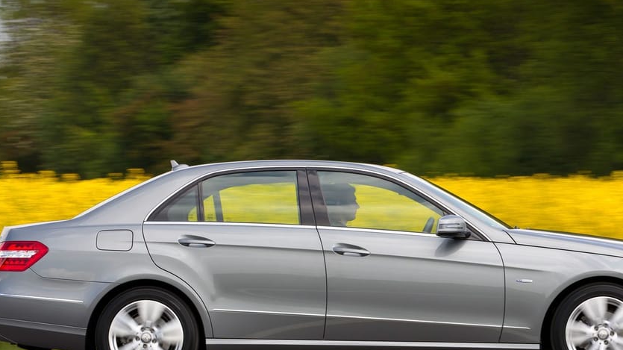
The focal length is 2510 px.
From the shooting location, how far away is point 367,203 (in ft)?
57.1

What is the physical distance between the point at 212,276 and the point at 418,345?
4.83ft

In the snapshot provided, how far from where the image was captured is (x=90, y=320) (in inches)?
673

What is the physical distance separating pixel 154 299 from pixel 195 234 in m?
0.53

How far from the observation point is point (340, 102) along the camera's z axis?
2966 inches

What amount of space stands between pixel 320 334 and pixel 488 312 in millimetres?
1143

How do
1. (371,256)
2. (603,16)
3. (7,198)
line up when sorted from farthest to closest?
(603,16) → (7,198) → (371,256)

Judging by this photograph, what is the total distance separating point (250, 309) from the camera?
17.0 m

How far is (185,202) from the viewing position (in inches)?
688

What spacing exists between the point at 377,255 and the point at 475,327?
823 millimetres

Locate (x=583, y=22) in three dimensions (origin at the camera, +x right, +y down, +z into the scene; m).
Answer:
(6.75, -3.79, 62.25)

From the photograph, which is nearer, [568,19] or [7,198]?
[7,198]

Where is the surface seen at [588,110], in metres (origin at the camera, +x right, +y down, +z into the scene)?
(6.91, -1.60, 62.67)

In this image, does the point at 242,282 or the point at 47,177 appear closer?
the point at 242,282

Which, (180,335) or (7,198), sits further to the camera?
(7,198)

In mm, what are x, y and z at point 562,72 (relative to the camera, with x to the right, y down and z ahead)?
(6365, -2607, 63530)

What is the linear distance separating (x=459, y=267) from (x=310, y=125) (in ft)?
197

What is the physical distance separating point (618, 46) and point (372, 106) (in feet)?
37.0

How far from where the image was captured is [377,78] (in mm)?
71693

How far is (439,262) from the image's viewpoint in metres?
16.9

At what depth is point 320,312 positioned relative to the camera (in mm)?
16931

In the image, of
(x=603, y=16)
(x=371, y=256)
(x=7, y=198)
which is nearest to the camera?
(x=371, y=256)

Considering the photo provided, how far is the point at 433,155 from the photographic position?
214ft
